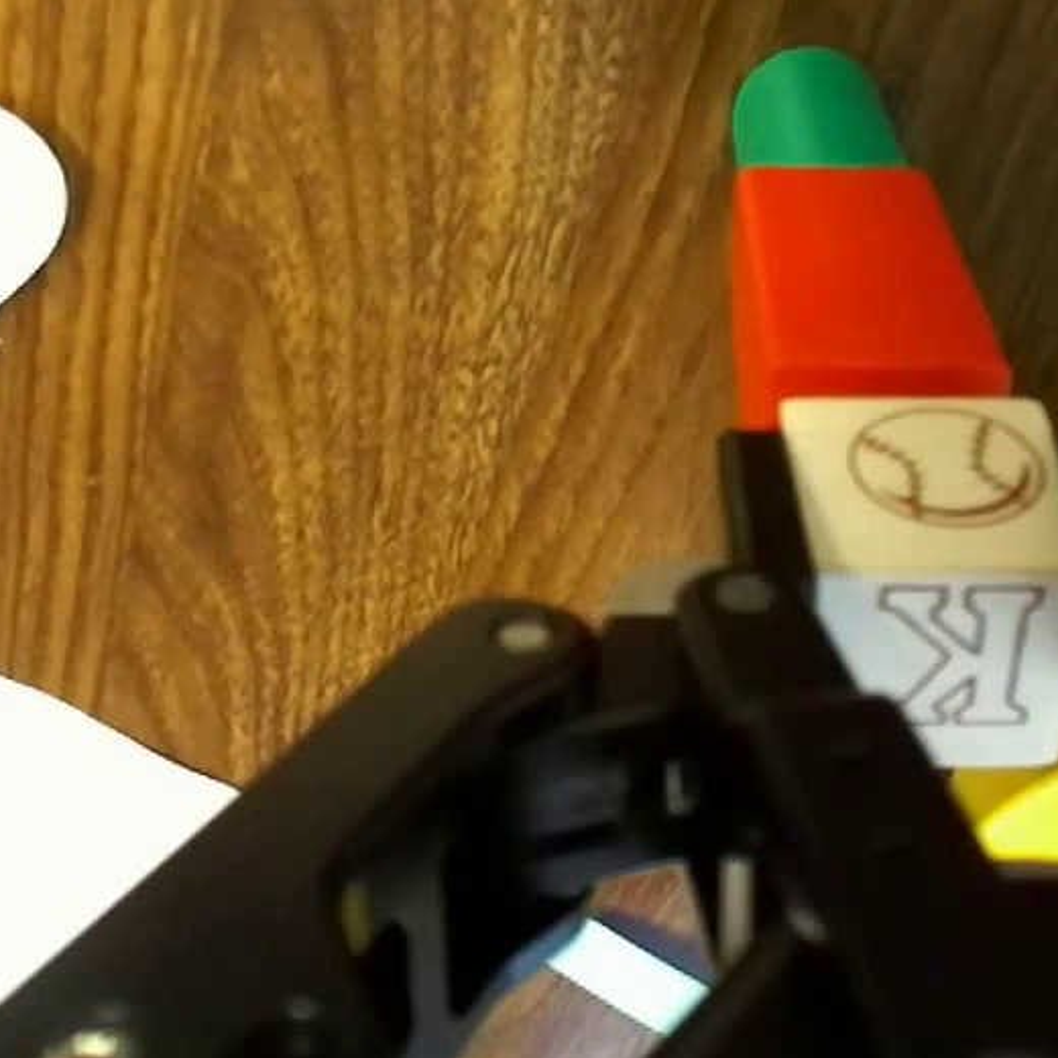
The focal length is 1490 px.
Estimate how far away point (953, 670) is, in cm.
15.1
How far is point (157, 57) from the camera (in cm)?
27.9
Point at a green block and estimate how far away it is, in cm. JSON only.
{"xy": [810, 119], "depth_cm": 25.4}
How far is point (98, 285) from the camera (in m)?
0.30
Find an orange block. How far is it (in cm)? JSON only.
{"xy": [855, 296], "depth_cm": 19.4}
